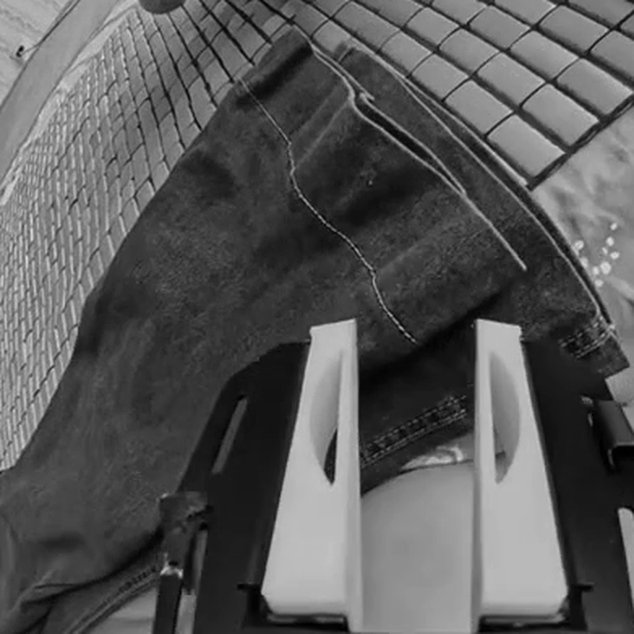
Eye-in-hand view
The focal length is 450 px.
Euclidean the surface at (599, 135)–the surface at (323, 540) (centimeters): 20.1
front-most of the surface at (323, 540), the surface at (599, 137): surface at (323, 540)
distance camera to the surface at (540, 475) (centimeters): 6.9
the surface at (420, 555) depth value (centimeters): 19.5
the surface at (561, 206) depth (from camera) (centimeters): 17.8
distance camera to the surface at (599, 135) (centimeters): 17.0
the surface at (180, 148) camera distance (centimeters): 39.0
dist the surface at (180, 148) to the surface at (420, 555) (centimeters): 36.8
